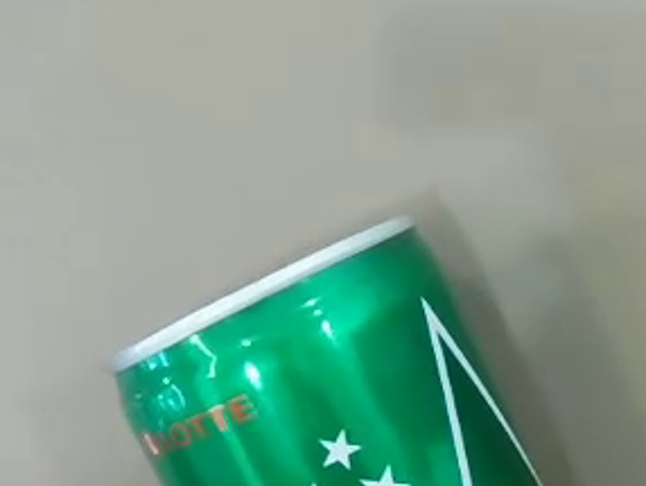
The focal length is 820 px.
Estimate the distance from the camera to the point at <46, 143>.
0.157 m
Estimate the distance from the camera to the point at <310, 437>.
0.098 m
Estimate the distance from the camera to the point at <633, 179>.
0.133 m
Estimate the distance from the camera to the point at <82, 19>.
0.152 m
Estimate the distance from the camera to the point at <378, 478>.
0.098 m
